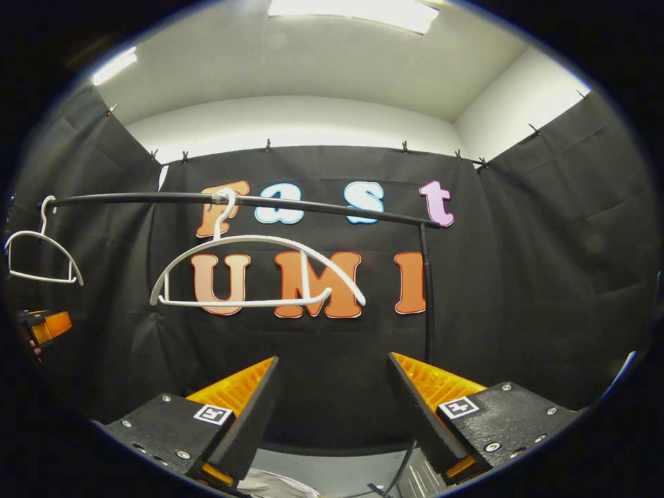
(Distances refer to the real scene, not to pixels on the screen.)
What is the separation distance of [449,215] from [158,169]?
5.464ft

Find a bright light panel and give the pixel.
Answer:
[353, 12]

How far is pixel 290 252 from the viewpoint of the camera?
95.3 cm

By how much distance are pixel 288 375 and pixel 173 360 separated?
1.955 ft

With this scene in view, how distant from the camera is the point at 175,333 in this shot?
0.828m

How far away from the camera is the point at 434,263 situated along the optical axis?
0.932 m

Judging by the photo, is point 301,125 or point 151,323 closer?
point 151,323

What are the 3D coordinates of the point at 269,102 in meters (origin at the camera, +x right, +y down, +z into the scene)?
(-0.588, -1.608, 1.625)

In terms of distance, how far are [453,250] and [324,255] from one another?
0.611 metres

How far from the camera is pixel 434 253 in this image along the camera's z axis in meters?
0.942

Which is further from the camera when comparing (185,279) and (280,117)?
(280,117)

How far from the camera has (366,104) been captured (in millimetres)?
1740

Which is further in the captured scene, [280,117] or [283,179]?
[280,117]

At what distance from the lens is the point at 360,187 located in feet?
3.291

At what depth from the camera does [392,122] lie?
172.6 cm

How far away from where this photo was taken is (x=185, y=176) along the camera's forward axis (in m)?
1.011

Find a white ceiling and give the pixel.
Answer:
[312, 61]

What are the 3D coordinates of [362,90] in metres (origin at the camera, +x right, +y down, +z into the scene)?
(0.307, -1.745, 1.608)

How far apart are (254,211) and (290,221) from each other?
0.188 metres
